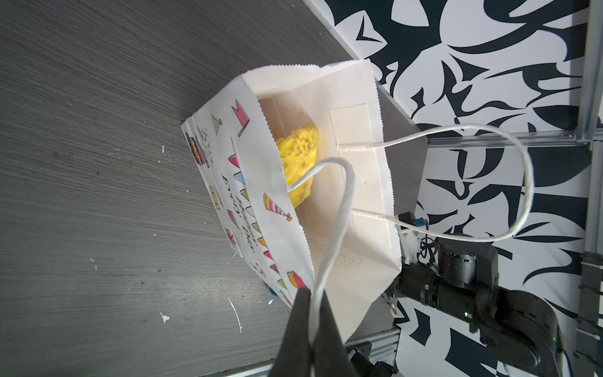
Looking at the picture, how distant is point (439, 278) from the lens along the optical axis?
0.339 metres

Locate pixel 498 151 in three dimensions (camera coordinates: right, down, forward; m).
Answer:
(0.685, -0.098, 0.753)

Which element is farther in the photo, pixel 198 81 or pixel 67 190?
pixel 198 81

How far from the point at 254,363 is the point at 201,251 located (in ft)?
0.863

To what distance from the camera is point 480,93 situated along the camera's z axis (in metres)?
0.599

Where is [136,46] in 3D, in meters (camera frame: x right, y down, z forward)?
(-0.231, -0.169, 0.284)

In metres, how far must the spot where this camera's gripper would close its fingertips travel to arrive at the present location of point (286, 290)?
0.088

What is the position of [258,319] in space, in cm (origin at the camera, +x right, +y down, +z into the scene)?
(-10.1, 26.5, 43.3)

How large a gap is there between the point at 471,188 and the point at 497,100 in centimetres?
30.8

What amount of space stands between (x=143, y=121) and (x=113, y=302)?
237 millimetres

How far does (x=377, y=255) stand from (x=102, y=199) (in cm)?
35.4

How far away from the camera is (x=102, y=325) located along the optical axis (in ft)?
0.931

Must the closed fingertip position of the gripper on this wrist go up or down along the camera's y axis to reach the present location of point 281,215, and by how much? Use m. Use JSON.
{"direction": "up", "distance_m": 0.031}

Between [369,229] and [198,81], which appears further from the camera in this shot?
[198,81]

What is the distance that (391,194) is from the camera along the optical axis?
0.221m

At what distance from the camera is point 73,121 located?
25.3cm

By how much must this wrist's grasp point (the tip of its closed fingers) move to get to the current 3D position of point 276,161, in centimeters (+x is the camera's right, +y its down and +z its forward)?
(-1.6, -6.1, 2.2)

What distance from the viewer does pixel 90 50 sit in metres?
0.257

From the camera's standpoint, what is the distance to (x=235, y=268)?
396mm

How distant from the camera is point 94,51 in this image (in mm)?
259

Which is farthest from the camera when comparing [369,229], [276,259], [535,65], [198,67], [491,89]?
[491,89]

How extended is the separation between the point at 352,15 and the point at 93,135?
1.752 ft

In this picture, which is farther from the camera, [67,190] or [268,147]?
[67,190]

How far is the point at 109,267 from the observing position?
0.930 ft

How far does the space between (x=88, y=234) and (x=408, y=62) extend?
72.4cm

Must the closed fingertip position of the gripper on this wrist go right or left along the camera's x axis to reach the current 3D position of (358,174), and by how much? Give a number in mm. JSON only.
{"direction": "right", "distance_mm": 57}

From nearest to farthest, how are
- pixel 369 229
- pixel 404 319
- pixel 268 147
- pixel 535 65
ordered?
pixel 268 147, pixel 369 229, pixel 535 65, pixel 404 319
